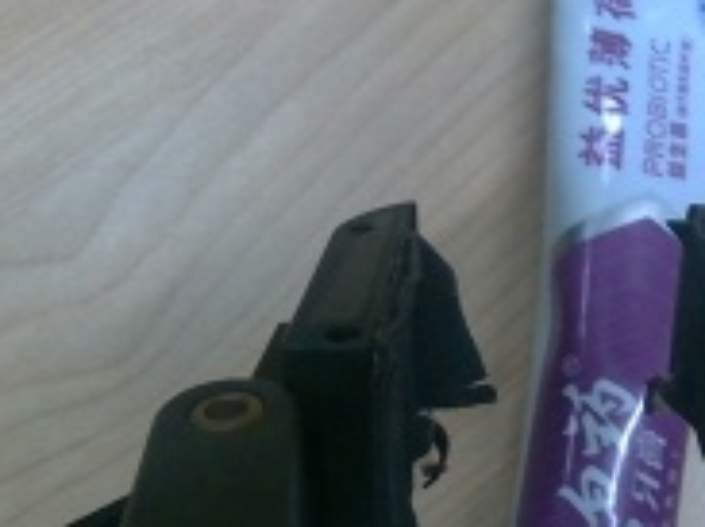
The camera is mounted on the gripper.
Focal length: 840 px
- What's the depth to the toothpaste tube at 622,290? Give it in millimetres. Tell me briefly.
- 142 millimetres.
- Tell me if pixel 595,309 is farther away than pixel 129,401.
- Nope.
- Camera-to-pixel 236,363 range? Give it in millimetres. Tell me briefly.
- I'd say 177 millimetres.
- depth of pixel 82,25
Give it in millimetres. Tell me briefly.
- 189 millimetres.
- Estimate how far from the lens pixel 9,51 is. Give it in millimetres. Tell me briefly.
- Roughly 192 millimetres.
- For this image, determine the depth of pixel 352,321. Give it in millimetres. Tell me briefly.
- It's 80 millimetres away.
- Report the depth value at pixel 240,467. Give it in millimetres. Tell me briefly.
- About 67 millimetres.
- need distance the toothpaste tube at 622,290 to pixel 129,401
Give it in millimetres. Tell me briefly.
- Looks like 103 millimetres.
